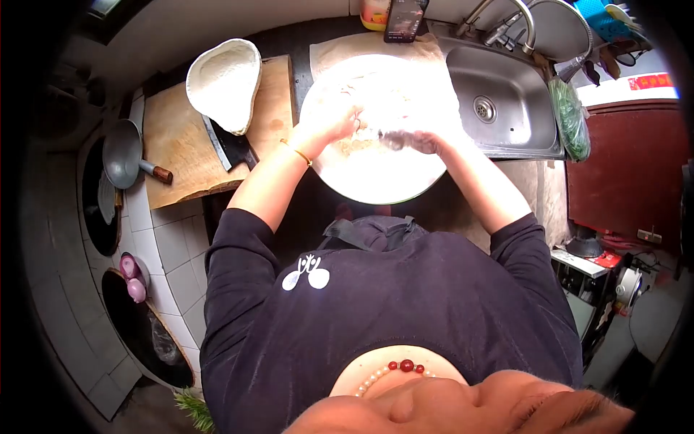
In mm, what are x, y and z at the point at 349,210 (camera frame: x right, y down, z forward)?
(-52, -33, 1260)

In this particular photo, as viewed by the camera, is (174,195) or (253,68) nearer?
(253,68)

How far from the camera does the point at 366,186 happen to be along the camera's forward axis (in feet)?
1.300

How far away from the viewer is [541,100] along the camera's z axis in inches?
21.50

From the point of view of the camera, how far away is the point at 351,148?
1.529 feet

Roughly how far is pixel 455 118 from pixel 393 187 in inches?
10.09

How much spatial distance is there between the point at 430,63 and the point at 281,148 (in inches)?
16.16

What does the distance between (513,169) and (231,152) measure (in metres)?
1.763

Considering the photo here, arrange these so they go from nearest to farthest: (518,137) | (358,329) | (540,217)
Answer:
1. (358,329)
2. (518,137)
3. (540,217)

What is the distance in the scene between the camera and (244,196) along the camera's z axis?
0.259 meters

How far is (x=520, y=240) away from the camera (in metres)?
0.257

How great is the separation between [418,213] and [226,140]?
1157mm

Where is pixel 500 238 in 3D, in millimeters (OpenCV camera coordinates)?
(216, 34, 290)

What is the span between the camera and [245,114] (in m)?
0.349

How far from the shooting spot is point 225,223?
0.246 m

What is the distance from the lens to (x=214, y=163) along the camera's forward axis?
16.35 inches

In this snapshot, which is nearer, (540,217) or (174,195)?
(174,195)

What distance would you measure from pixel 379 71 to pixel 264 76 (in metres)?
0.251

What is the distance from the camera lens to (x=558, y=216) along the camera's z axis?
1.453 meters

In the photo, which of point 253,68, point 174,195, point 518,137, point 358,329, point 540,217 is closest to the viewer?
point 358,329

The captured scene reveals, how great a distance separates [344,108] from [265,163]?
157 mm

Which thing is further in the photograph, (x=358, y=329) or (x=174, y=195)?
(x=174, y=195)

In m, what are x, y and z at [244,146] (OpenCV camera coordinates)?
(-0.237, -0.144, 0.402)
